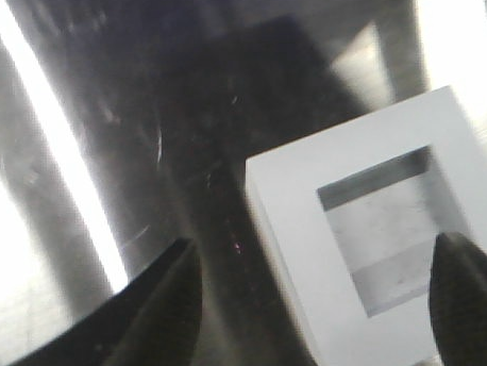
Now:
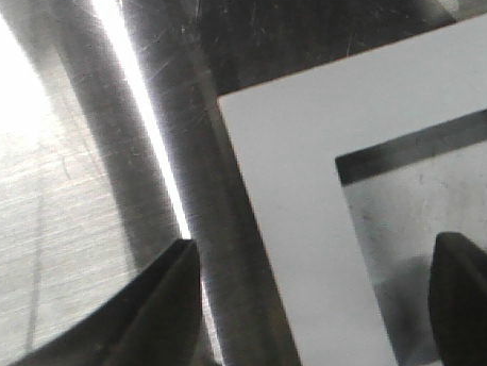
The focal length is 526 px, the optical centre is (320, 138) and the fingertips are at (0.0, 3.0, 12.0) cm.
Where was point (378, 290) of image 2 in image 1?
[352, 276]
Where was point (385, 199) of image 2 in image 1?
[349, 219]
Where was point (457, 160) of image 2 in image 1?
[389, 192]
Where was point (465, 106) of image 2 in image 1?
[386, 155]
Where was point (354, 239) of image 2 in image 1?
[335, 243]
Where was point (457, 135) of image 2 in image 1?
[386, 177]
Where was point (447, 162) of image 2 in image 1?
[383, 194]
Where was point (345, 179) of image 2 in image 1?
[323, 207]
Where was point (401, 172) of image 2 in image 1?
[356, 202]
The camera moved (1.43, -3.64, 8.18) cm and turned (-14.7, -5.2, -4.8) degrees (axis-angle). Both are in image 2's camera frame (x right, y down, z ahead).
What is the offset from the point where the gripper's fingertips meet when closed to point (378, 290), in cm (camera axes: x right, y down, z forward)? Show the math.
Same point in image 1: (352, 276)
Lens distortion: small
Without the rotation = (352, 276) rotated by (14.7, 5.2, 4.8) degrees = (393, 143)
Shift in y = 143 - 290 = -147 px
Pixels from centre = 143 - 138 = 5 px
Depth = (focal length * move down - pixels from centre * move ahead) / shift = (526 * (-3.64) - 5 * 8.18) / (-147) = (-1914.64 - 40.9) / (-147) = -1955.54 / (-147) = 13.3 cm
Right of the camera = (x - centre x) * depth / focal length = (378 - 320) * 13.3 / 526 = 1.5 cm
Down from the camera = (y - centre y) * depth / focal length = (290 - 138) * 13.3 / 526 = 3.8 cm
From the fingertips = (right, down, depth) - fingertips = (1.5, 3.8, 13.3) - (0.0, 3.0, 12.0) = (1.5, 0.8, 1.3) cm
Is that point where the fingertips would close? maybe
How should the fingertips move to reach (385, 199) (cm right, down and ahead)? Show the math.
Same point in image 1: (349, 219)
Lens distortion: small
Without the rotation = (349, 219) rotated by (14.7, 5.2, 4.8) degrees = (396, 88)
Shift in y = 88 - 199 = -111 px
Pixels from centre = 88 - 138 = -50 px
Depth = (focal length * move down - pixels from centre * move ahead) / shift = (526 * (-3.64) - (-50) * 8.18) / (-111) = (-1914.64 - (-409)) / (-111) = -1505.64 / (-111) = 13.6 cm
Right of the camera = (x - centre x) * depth / focal length = (385 - 320) * 13.6 / 526 = 1.7 cm
Down from the camera = (y - centre y) * depth / focal length = (199 - 138) * 13.6 / 526 = 1.6 cm
From the fingertips = (right, down, depth) - fingertips = (1.7, 1.6, 13.6) - (0.0, 3.0, 12.0) = (1.7, -1.4, 1.6) cm
Is that point where the fingertips would close? no
